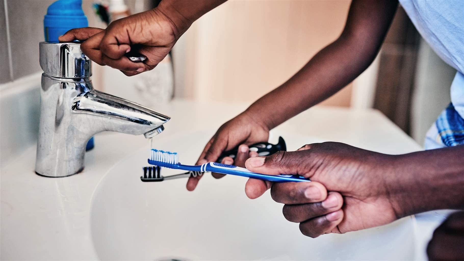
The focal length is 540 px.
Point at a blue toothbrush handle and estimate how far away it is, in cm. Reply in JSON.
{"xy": [249, 173], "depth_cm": 49.4}
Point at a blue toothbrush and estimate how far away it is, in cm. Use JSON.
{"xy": [215, 167], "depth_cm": 50.6}
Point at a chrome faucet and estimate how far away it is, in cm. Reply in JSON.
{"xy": [79, 111], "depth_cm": 52.5}
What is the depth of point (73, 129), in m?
0.53
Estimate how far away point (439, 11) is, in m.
0.56
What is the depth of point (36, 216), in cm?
47.9
